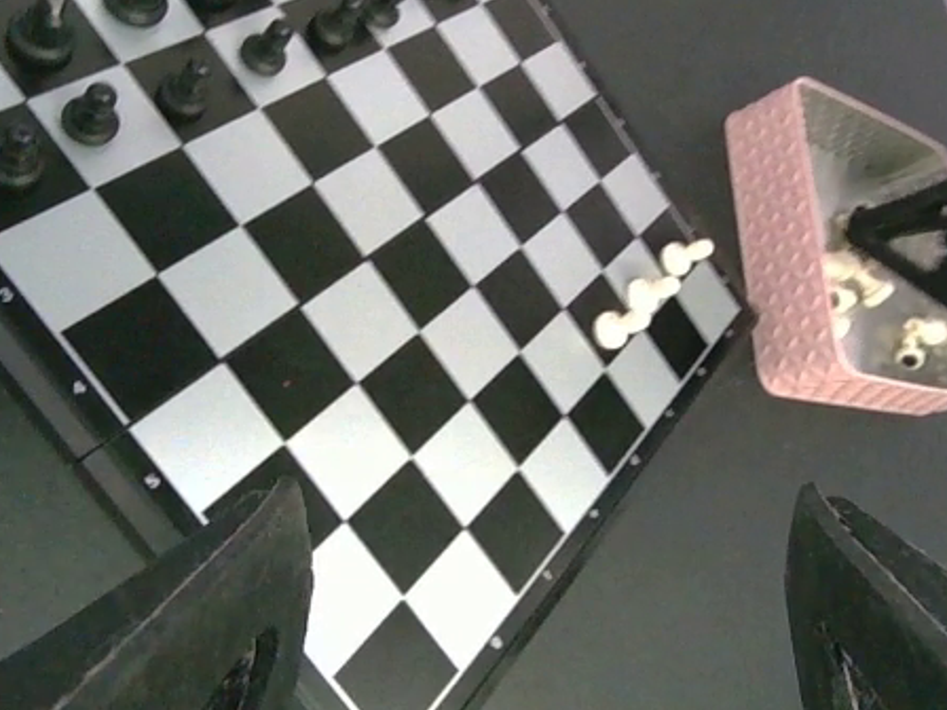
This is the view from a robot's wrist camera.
(1) Does the extended centerline of the gripper come within 5 centimeters of the board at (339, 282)?
Solution: No
(2) In this image, is the white pawn at (677, 256) less than 60 centimeters from the tips of the fingers?
Solution: Yes
(3) tcp to the board along the approach axis, how far
Round it.
Solution: 18 centimeters
